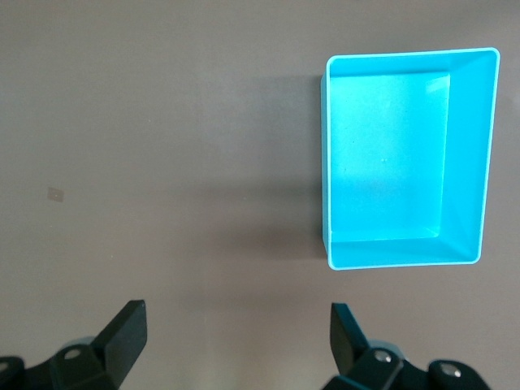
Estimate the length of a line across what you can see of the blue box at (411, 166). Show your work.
Real size ≈ 32.0 cm
Edges: (410, 53), (412, 265)
Size in the image = √((412 - 410)² + (265 - 53)²) = 212 px
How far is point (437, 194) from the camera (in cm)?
57.5
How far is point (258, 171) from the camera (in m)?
0.570
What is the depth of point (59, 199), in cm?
58.3
